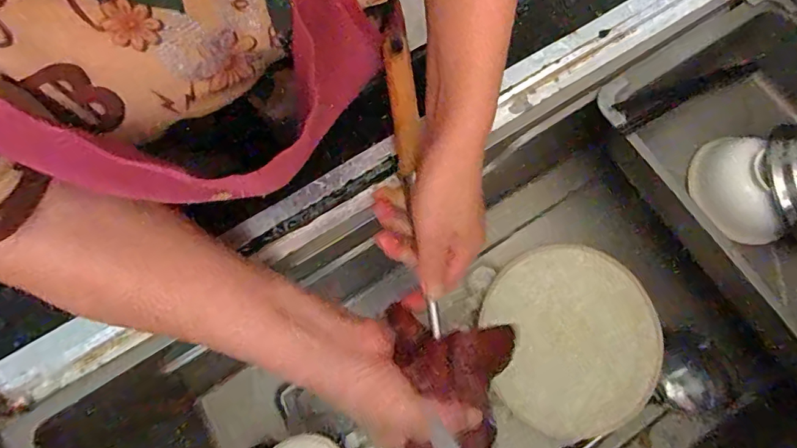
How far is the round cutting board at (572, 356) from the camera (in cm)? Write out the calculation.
Opposite edges: (570, 244), (570, 443)
Real size ≈ 21.8 cm
Size in the image = 443 - 244 = 199 px
Focal length ≈ 470 px
Distance from the camera = focal length × real size / size in the image = 470 × 21.8 / 199 = 51.5 cm
